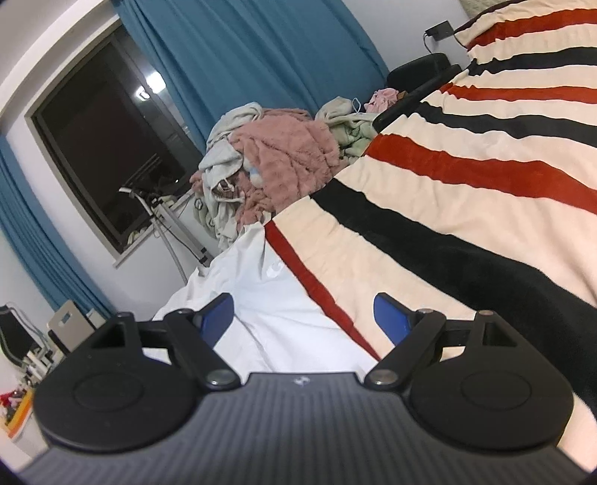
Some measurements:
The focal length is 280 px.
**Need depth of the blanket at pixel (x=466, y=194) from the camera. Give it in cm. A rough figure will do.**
It's 40 centimeters away.

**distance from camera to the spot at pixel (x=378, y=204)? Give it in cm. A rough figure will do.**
It's roughly 55 centimeters from the lens.

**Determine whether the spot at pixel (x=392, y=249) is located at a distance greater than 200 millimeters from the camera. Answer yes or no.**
yes

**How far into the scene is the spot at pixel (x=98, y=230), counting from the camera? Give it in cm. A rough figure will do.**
I'd estimate 161 centimeters.

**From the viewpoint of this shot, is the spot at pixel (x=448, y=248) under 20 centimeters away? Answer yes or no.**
no

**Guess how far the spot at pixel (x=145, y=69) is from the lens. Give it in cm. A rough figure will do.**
Roughly 150 centimeters from the viewpoint.

